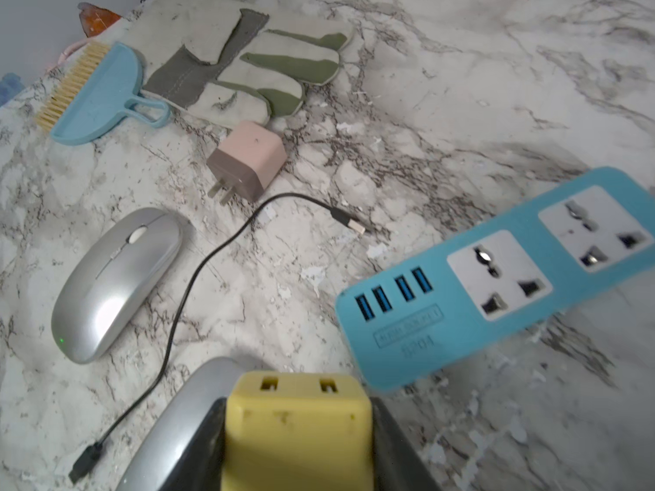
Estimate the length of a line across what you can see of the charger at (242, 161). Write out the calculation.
Physical span ≈ 4.5 cm
Edge pixels: (219, 144), (270, 182)
Apparent span = sqrt((270 - 219)^2 + (182 - 144)^2) = 64 px
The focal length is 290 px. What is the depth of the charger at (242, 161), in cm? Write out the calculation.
Distance = focal length * physical span / apparent span = 290 * 4.5 / 64 = 20.4 cm
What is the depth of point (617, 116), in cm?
18.7
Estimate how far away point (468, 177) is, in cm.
19.3
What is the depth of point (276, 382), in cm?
8.8
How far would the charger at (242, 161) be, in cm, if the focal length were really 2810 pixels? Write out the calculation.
Distance = focal length * physical span / apparent span = 2810 * 4.5 / 64 = 197.6 cm
